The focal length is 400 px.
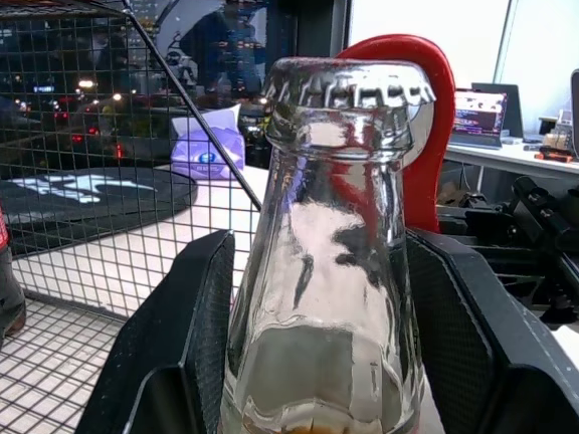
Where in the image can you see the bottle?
[332, 274]

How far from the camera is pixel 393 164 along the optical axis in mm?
81

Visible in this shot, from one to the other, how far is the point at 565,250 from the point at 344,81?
128mm

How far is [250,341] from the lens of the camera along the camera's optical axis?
0.086 metres

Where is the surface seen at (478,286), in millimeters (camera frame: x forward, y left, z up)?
(71, -33, -12)

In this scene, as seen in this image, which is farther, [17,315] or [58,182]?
[58,182]

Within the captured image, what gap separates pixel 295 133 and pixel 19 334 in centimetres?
28.6

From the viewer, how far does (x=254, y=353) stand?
85 millimetres

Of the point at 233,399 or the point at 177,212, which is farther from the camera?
the point at 177,212

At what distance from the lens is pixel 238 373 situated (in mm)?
87

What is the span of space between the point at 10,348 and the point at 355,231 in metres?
0.279

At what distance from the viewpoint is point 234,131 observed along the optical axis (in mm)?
686

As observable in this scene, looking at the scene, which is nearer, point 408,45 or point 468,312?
point 468,312

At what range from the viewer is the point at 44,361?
24.7 centimetres

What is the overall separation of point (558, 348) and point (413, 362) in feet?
0.093

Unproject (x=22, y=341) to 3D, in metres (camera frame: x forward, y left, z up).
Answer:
(0.264, 0.181, -0.084)

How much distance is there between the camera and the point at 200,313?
0.070 meters

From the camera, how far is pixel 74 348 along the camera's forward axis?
0.855 feet
